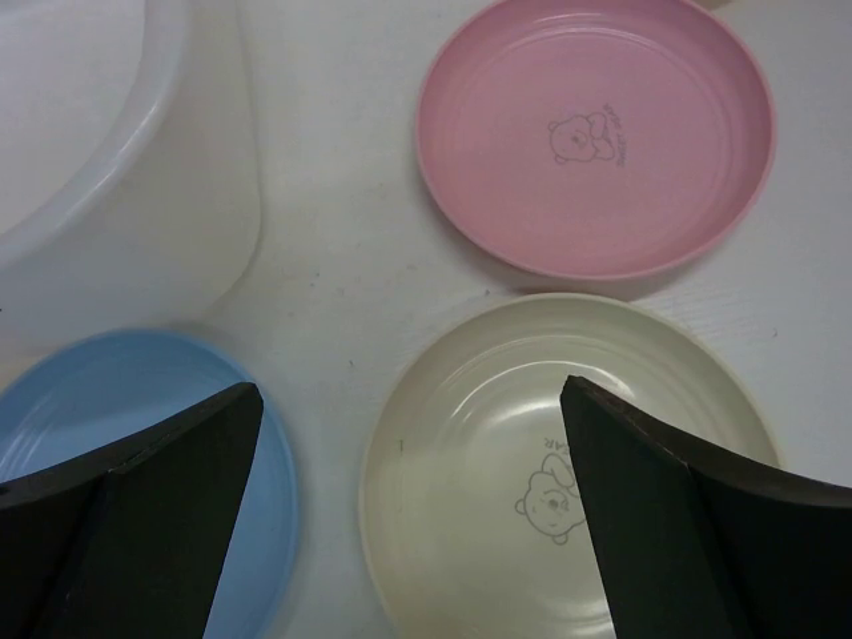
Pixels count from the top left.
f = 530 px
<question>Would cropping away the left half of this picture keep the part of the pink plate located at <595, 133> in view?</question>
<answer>yes</answer>
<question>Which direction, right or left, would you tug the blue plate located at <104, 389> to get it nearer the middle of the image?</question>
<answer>right</answer>
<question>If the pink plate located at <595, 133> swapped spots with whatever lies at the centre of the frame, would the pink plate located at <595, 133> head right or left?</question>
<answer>left</answer>
